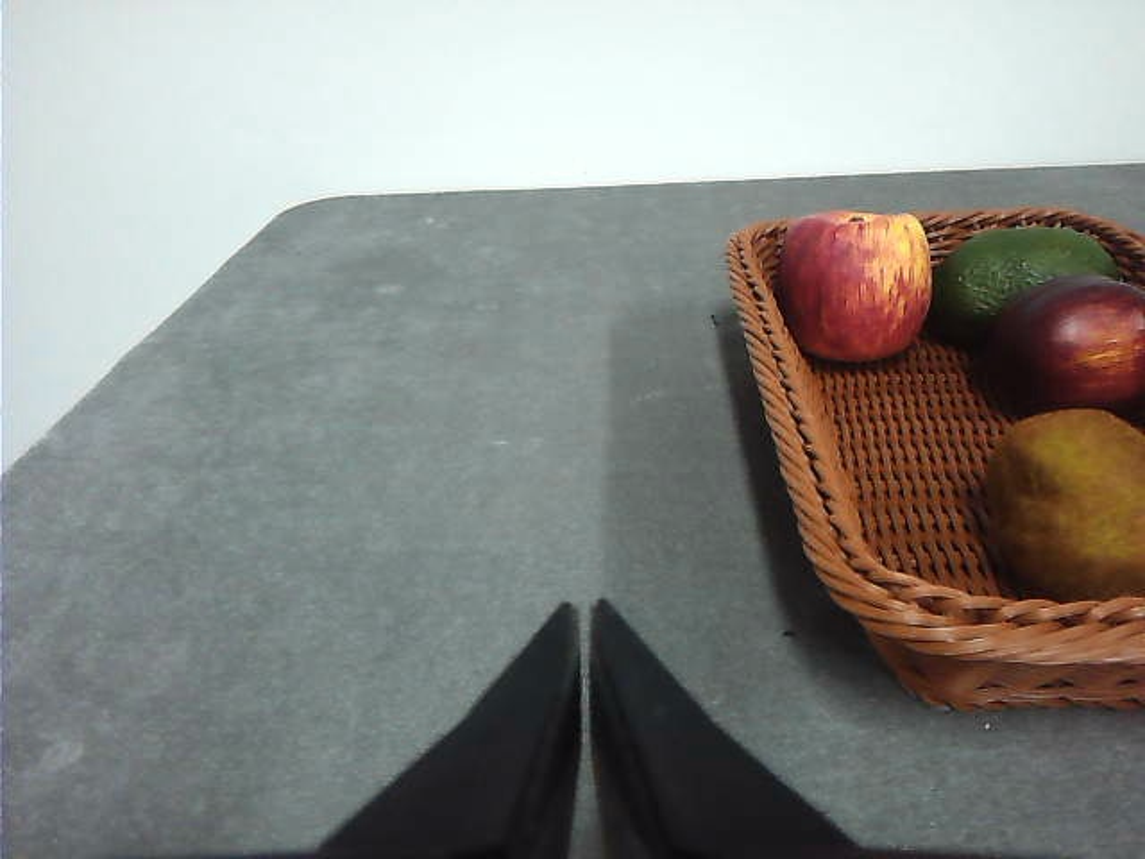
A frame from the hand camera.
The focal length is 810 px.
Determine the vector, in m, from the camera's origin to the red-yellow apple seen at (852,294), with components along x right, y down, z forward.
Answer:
[0.119, -0.061, 0.363]
